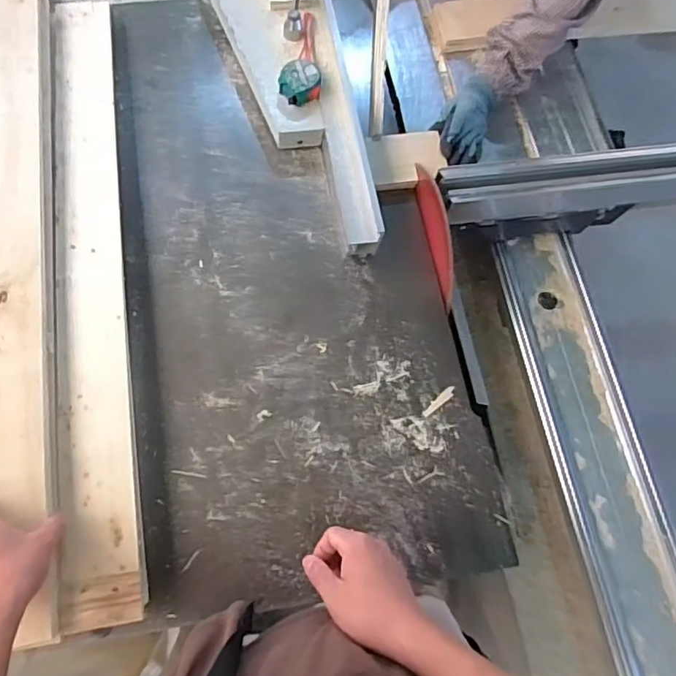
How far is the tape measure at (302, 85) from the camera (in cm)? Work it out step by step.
Opposite edges: (299, 57), (299, 107)
True size ≈ 7.7 cm
Apparent size = 107 - 57 = 50 px
Focal length ≈ 550 px
Distance from the camera = focal length · true size / apparent size = 550 · 7.7 / 50 = 84.7 cm
